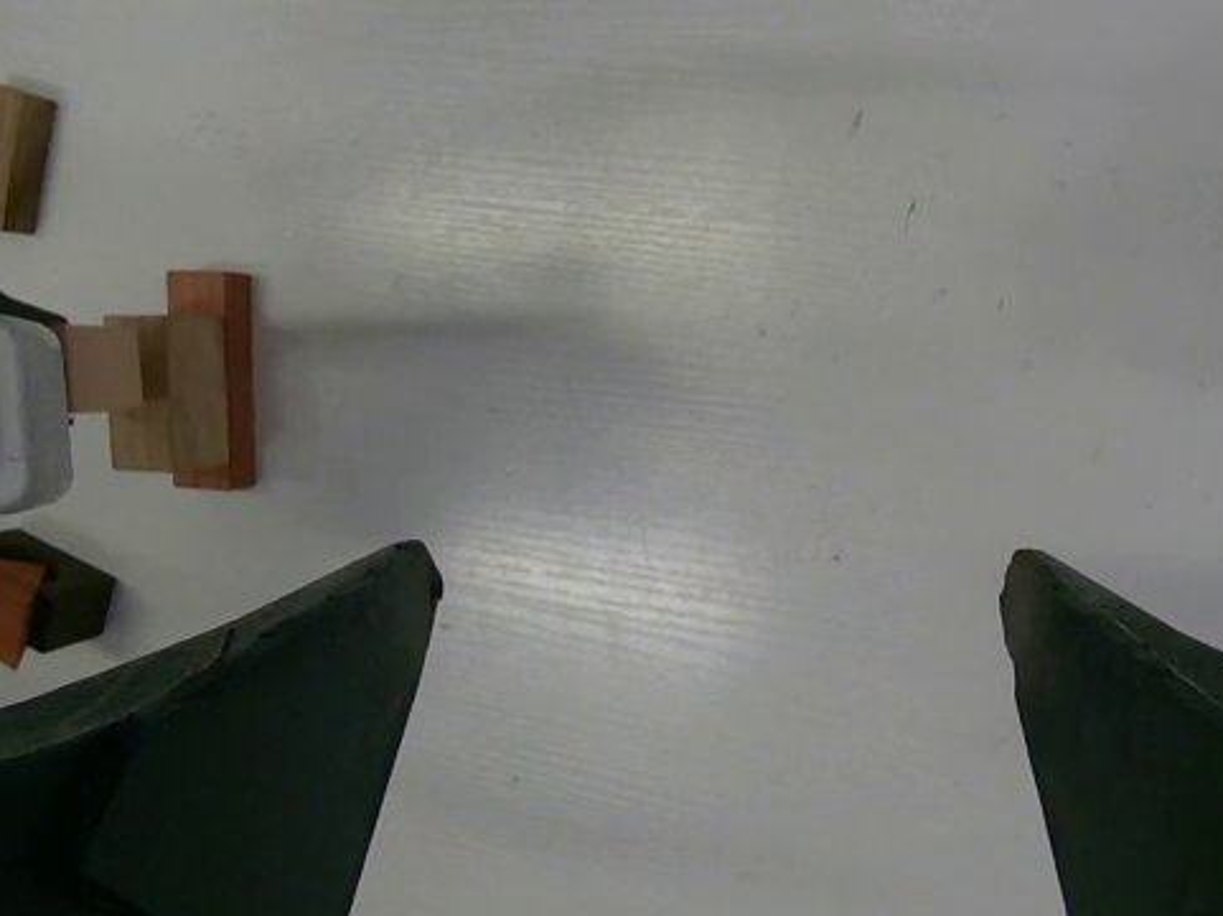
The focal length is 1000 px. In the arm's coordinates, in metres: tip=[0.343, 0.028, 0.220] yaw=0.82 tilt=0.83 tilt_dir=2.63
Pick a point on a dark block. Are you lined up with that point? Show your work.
Dark block: at (77, 594)
Going straight down, the gripper lands at: (895, 450)
Gap right in the image ≈ -0.350 m
Gap up in the image ≈ -0.066 m
Image right, in the arm's axes = (cos(yaw), sin(yaw)) = (cos(0.82), sin(0.82)) = (0.682, 0.731)
Image up, in the arm's axes = (-sin(yaw), cos(yaw)) = (-0.731, 0.682)
Move = gap right × image right + gap up × image up = -0.350 × (0.682, 0.731) + (-0.066) × (-0.731, 0.682) = (-0.190, -0.301) m
Goal = tip + move = (0.343, 0.028) + (-0.190, -0.301) = (0.153, -0.273) m
Length of the move = √((-0.190)² + (-0.301)²) = 0.356 m
Lined up (within 0.02 m)? 0.356 ≥ 0.02, so no
